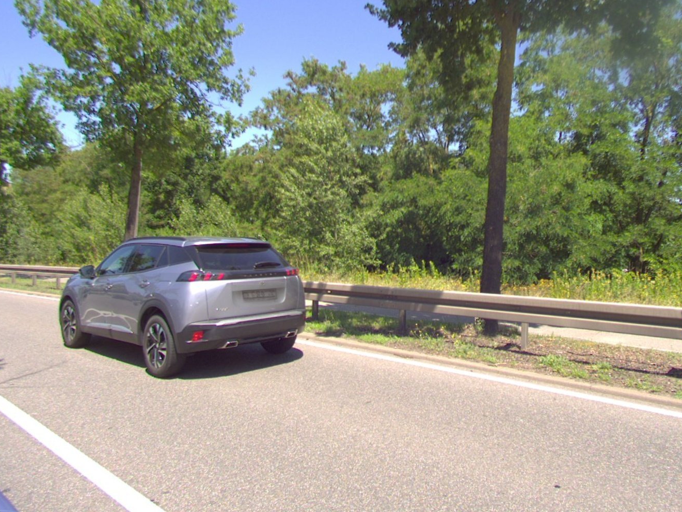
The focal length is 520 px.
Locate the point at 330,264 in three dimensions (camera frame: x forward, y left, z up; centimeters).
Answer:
(524, 10, -8)

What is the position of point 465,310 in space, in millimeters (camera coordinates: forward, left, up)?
(6466, -1594, -677)

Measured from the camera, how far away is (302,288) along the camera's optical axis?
16.0 ft

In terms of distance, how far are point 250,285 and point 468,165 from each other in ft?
52.3

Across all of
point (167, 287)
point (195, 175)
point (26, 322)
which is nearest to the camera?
point (167, 287)

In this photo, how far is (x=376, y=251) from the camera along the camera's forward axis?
2181 cm

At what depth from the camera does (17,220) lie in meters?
39.3

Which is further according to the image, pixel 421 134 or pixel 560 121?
pixel 421 134

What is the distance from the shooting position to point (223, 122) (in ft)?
47.3

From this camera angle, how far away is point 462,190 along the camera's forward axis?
17641mm

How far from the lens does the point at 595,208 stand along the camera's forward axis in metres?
16.7

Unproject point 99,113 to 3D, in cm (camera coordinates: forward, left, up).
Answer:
(1518, 679, 393)

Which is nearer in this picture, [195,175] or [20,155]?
[20,155]

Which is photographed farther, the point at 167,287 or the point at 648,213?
the point at 648,213

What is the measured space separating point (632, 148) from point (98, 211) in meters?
32.6

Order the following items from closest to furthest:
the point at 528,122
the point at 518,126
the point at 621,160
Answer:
1. the point at 621,160
2. the point at 528,122
3. the point at 518,126

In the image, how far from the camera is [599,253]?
1495cm

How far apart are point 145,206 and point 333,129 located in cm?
2068

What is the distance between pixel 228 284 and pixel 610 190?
50.5 ft

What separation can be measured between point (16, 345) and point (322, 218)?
13.9 meters

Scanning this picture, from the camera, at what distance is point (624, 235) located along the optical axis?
18.2 m

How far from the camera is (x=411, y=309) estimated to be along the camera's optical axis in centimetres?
711

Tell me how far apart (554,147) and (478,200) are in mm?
4506
